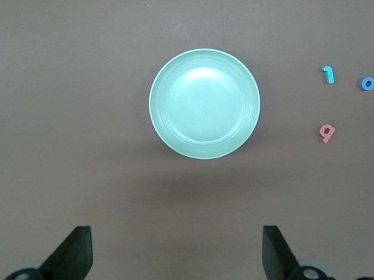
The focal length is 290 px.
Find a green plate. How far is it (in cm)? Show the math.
Pixel: (205, 104)
Opposite edges: (148, 103), (260, 103)
Size in the image = 260 - 148 = 112 px
Real size ≈ 19.8 cm
Distance = focal length × real size / size in the image = 290 × 19.8 / 112 = 51.3 cm
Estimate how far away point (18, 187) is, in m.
0.569
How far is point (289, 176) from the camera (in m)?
0.560
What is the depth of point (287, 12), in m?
0.514
